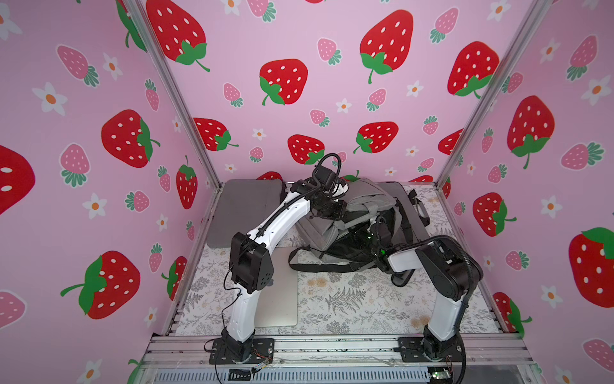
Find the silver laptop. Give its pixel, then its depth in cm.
(278, 307), 86.8 cm
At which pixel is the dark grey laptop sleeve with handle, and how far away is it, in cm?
(409, 226), 94.7 cm
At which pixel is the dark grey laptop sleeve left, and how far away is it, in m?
(242, 203), 1.201 m
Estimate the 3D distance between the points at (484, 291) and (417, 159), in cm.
64.4
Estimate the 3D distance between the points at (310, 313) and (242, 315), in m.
0.306
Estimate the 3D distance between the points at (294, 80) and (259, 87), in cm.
13.5
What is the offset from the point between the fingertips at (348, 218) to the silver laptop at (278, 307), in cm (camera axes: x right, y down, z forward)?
-25.9, 33.0, 1.5
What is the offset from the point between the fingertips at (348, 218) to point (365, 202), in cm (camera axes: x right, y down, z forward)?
6.1, -5.8, -0.9
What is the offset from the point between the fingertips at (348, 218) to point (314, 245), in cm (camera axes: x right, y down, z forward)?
-12.4, 10.2, 2.1
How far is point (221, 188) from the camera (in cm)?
125.4
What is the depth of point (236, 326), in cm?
62.1
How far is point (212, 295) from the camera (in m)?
0.879
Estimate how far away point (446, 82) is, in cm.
88.4
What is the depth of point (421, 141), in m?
1.082
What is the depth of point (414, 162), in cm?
117.5
